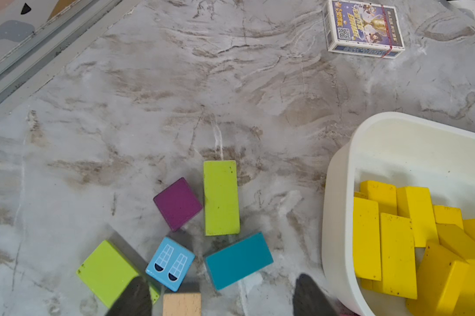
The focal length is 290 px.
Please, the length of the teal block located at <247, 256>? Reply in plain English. Around 4.8 centimeters long.
